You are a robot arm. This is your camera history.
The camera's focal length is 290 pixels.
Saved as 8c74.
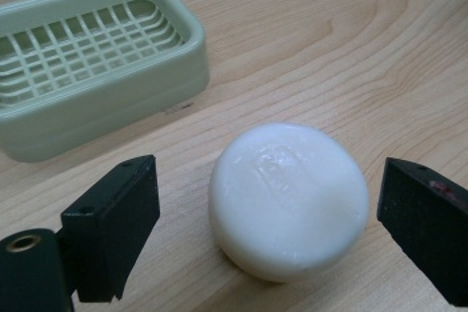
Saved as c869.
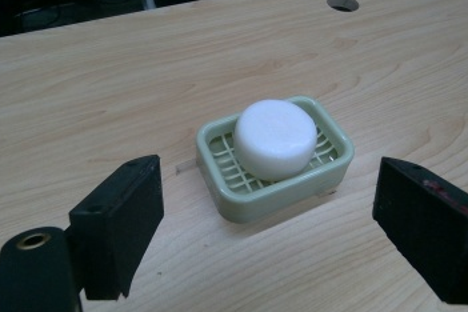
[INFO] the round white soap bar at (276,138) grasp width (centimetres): 6.4
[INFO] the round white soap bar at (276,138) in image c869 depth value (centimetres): 22.0
